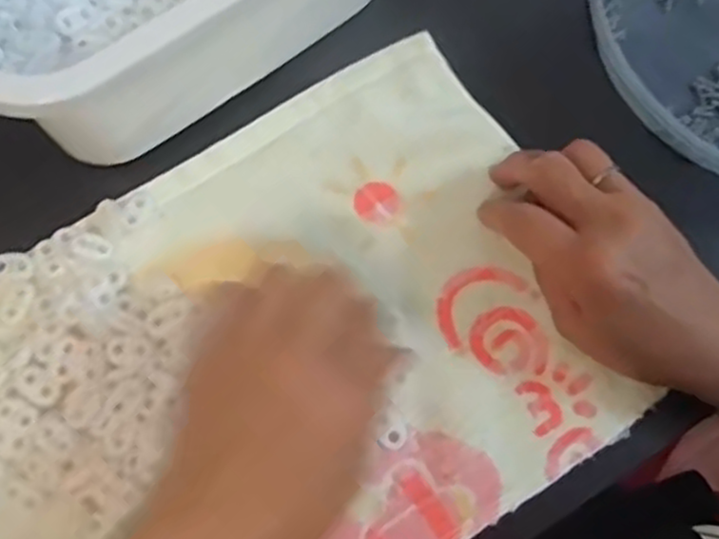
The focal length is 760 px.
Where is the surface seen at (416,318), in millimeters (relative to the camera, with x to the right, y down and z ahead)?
(28, 25, 392)

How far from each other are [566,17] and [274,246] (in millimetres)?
225

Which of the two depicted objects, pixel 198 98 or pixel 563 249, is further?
pixel 198 98

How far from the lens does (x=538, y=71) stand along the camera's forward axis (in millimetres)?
450

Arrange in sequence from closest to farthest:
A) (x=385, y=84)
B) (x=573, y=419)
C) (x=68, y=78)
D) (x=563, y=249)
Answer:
(x=68, y=78), (x=563, y=249), (x=573, y=419), (x=385, y=84)

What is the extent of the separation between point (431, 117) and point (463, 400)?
0.515 feet

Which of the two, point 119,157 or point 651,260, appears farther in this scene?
point 119,157

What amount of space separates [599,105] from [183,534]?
324 millimetres

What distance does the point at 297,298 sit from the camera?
1.056ft

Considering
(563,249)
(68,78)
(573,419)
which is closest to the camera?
(68,78)

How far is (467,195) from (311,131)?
9.2cm

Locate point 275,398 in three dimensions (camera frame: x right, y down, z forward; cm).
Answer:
(-3.4, 5.0, 29.8)

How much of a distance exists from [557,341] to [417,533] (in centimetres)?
11.8

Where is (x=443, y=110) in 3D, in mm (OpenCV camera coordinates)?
(47, -90, 426)

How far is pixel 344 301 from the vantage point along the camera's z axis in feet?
1.11

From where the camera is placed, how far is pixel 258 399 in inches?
11.63

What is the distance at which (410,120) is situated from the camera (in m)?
0.42

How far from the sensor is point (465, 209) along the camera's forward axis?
41.2cm

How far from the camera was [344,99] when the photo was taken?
1.382ft

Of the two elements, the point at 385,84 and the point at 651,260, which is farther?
the point at 385,84

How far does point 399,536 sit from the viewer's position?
36.3 cm

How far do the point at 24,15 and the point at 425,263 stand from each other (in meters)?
0.25

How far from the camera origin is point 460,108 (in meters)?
0.43
